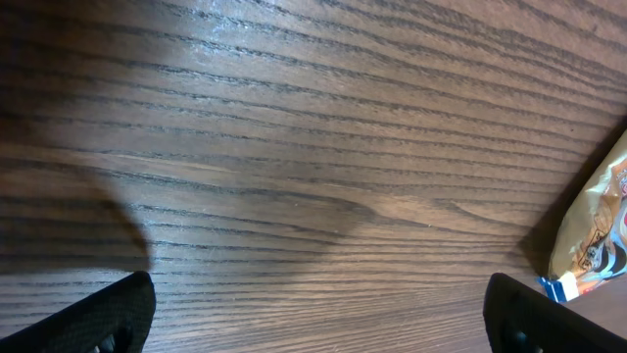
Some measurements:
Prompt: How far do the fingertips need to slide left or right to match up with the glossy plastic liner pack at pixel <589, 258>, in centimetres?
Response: 18.9 cm to the right

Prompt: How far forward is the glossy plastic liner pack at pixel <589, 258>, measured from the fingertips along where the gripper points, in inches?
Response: 3.9 in

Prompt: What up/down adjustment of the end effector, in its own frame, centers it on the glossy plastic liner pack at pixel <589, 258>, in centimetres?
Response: 7.3 cm down

